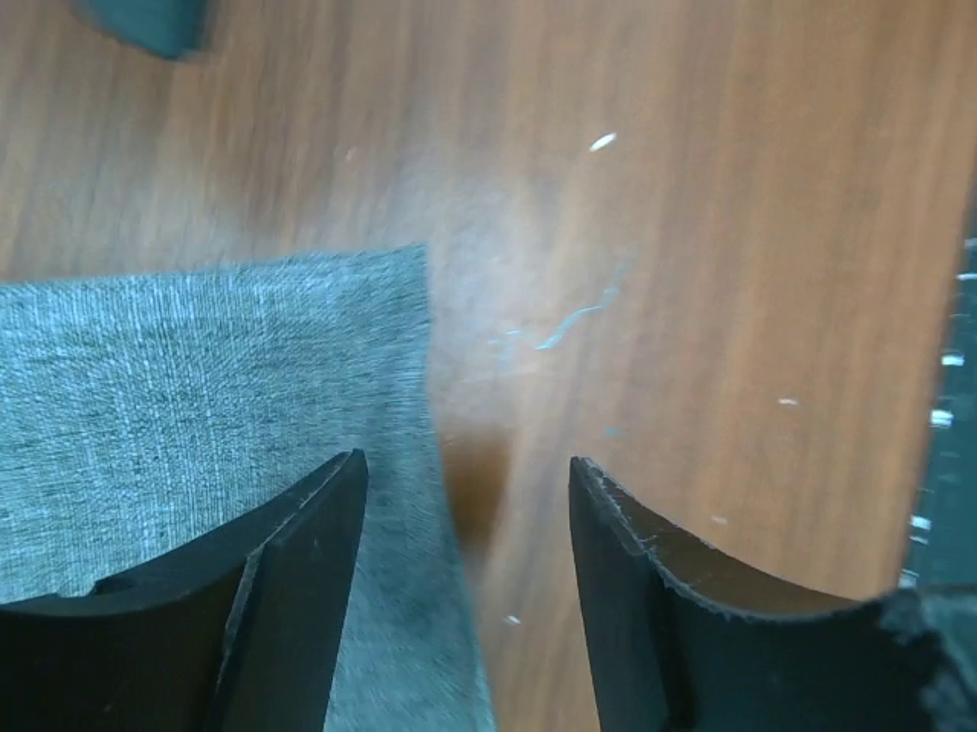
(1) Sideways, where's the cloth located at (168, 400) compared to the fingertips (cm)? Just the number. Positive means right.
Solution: -7.3
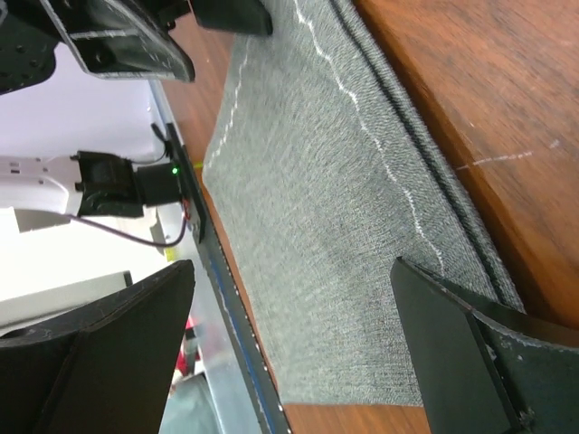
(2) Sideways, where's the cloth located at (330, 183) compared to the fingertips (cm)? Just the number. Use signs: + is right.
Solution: 1.9
